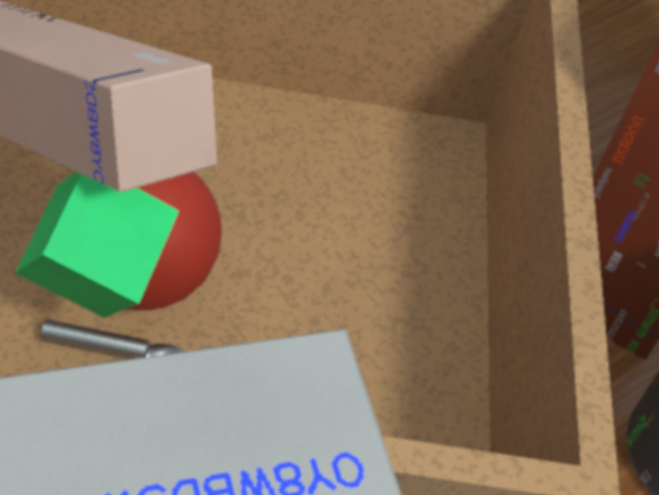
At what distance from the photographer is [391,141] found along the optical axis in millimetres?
679

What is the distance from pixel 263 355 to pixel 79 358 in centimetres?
35.0

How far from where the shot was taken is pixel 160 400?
222mm

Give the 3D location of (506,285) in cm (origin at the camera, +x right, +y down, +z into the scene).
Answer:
(8.1, 1.7, 58.9)

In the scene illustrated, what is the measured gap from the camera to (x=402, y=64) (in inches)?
26.36

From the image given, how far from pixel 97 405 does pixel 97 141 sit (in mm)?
246

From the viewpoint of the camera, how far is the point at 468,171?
0.68 m

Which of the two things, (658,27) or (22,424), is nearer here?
(22,424)

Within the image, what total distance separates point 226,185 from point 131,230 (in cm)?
15.7

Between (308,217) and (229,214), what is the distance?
0.131 ft

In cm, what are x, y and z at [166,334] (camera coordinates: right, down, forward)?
(-7.4, 4.0, 58.1)

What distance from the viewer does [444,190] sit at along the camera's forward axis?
0.66 m

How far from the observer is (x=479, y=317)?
617 millimetres

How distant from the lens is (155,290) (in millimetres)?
549

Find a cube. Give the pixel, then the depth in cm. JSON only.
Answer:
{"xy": [97, 244], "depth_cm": 48.0}

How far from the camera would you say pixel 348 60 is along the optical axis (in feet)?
2.20
